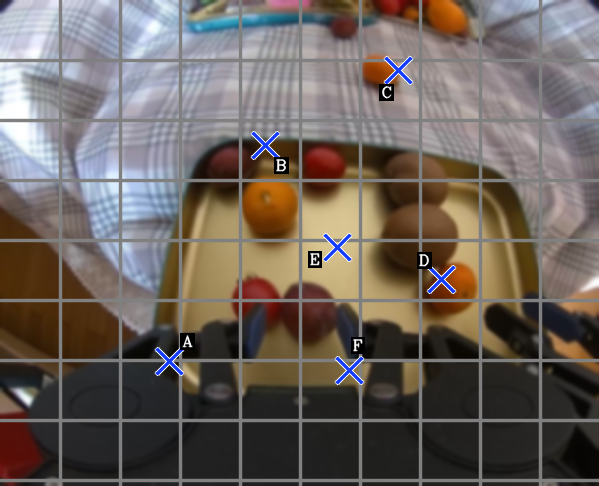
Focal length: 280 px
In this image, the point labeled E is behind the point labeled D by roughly 0.04 m.
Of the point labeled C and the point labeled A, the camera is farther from the point labeled C.
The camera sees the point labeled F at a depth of 0.20 m.
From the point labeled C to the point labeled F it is 0.31 m.
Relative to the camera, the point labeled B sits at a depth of 0.24 m.
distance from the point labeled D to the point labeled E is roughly 0.09 m
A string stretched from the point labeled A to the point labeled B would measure 0.20 m.
